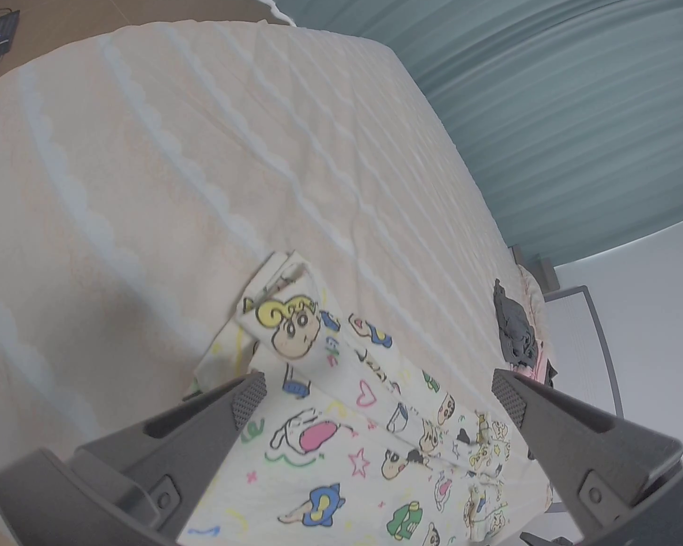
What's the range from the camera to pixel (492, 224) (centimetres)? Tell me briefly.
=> Looking through the camera, pixel (492, 224) is about 107.5 cm away.
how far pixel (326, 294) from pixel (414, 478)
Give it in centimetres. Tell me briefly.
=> The actual distance between pixel (326, 294) and pixel (414, 478) is close to 21.1 cm.
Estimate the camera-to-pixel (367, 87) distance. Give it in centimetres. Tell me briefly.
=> Pixel (367, 87) appears at a camera distance of 44.5 cm.
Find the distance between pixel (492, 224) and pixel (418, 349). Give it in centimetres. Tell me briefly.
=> The distance from pixel (492, 224) to pixel (418, 349) is 108.0 cm.
